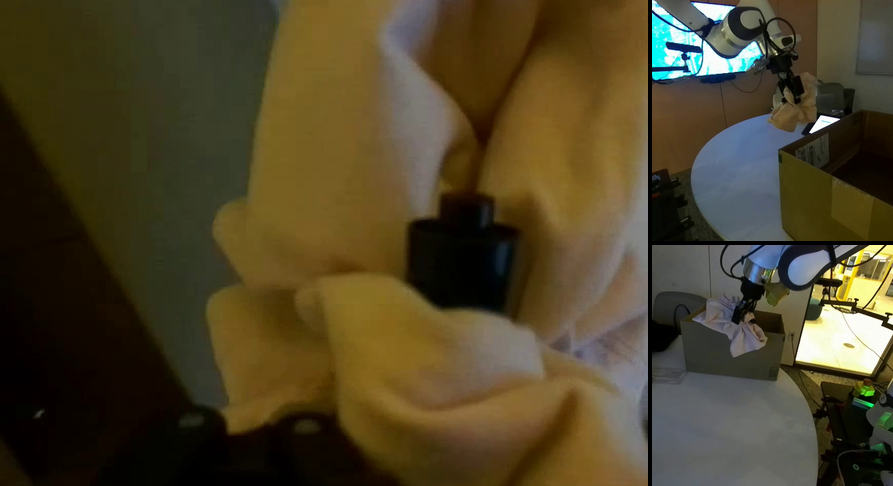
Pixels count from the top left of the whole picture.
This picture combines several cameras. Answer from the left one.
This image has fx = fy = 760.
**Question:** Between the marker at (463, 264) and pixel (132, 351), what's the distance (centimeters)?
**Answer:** 54.9 centimeters

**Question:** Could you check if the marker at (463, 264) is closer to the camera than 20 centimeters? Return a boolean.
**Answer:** true

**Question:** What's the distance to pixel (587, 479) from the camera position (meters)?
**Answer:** 0.111 meters

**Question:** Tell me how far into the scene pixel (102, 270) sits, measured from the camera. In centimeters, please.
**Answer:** 59.7 centimeters

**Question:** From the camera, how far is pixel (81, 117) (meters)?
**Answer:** 0.520 meters

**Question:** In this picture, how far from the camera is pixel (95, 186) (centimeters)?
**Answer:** 55.0 centimeters

